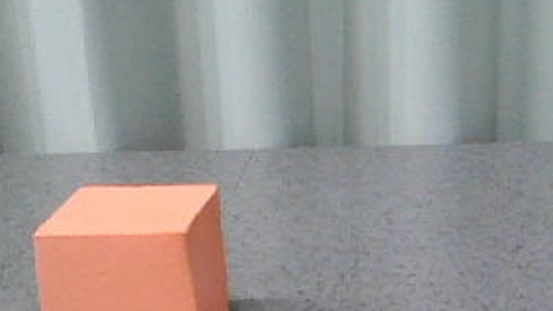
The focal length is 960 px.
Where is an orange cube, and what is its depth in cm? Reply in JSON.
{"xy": [127, 257], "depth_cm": 36.2}
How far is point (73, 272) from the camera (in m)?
0.36
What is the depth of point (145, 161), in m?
0.69
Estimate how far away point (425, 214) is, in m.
0.55
